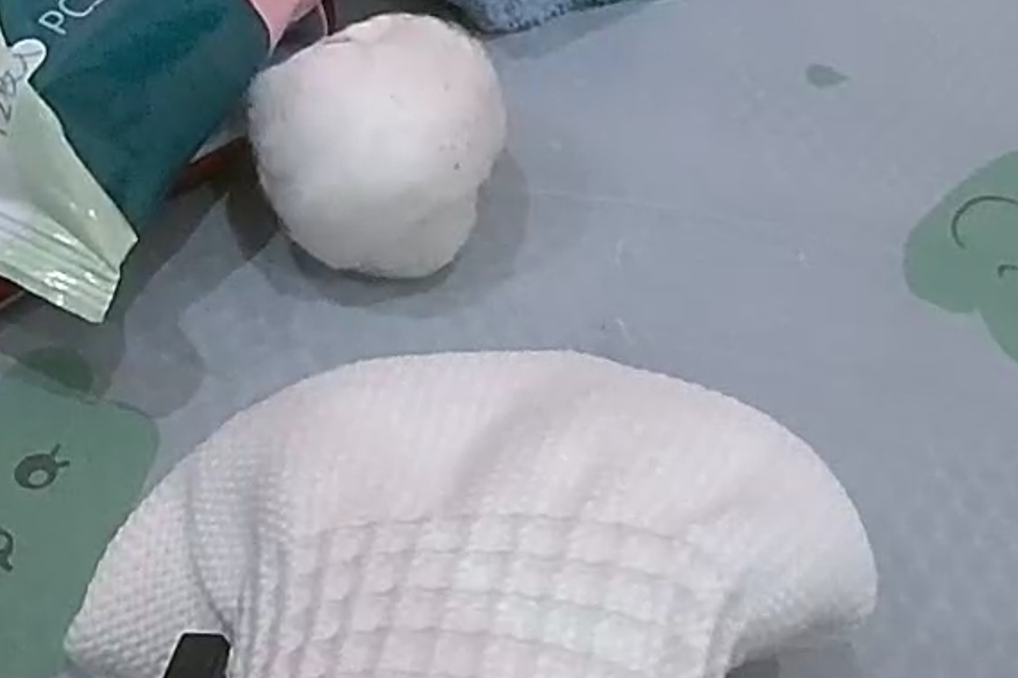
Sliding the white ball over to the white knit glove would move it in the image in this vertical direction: down.
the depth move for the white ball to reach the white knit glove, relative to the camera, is closer
